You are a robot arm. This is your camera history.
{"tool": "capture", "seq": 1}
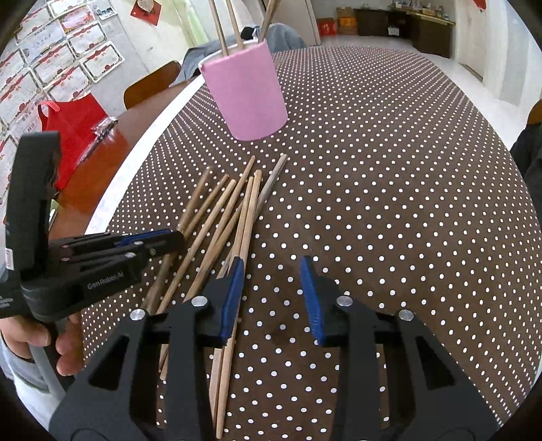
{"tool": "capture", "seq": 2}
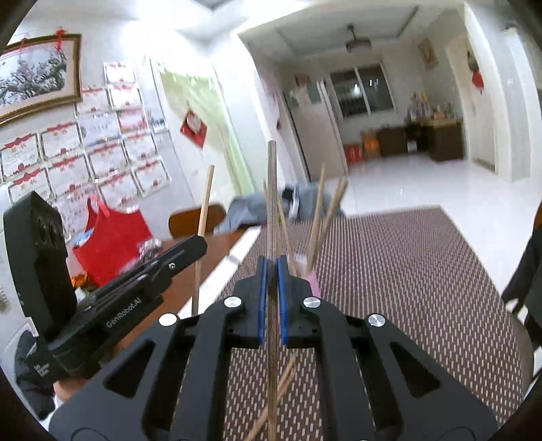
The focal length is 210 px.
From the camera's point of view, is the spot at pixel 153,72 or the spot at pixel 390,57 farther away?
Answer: The spot at pixel 390,57.
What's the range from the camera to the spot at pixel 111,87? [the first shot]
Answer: 80.6 cm.
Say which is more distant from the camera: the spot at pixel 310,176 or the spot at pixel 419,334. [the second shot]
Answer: The spot at pixel 310,176.
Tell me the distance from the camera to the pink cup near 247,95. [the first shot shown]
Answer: 20.1 cm.
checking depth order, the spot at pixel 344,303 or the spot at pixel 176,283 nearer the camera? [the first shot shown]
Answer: The spot at pixel 344,303.
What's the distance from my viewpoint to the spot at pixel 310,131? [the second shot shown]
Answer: 340.5 cm.
